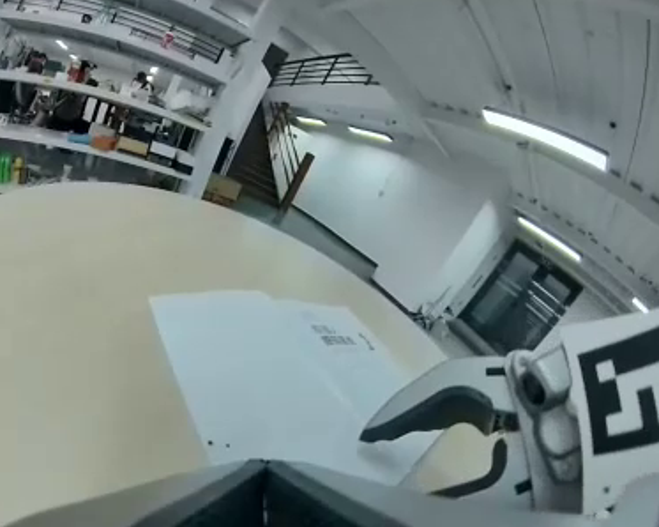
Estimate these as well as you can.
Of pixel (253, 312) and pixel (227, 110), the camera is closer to pixel (253, 312).
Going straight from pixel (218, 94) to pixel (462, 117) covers 2.94m.
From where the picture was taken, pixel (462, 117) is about 3.41m away.
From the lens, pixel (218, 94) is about 2.23m away.
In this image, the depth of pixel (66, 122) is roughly 2.09m.
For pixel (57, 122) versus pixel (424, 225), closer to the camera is pixel (57, 122).
